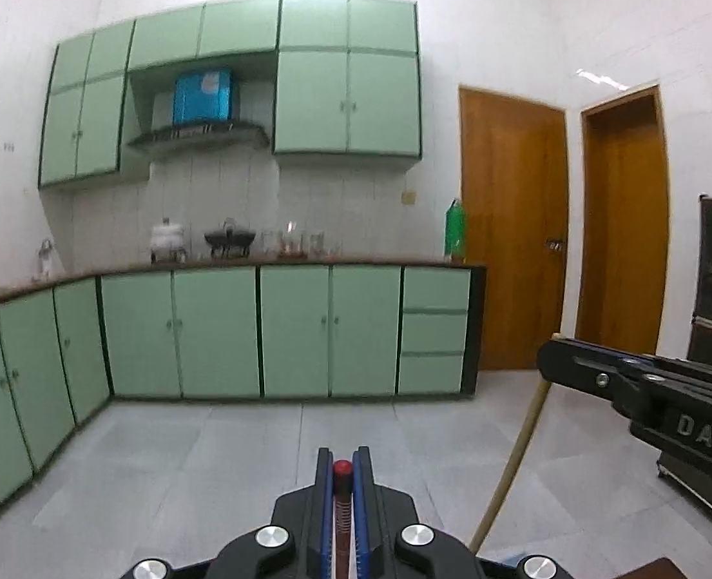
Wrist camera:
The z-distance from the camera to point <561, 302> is 272 cm.
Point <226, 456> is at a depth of 151 cm.
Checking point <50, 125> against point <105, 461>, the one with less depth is point <105, 461>.
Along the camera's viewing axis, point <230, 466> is 143 cm out.
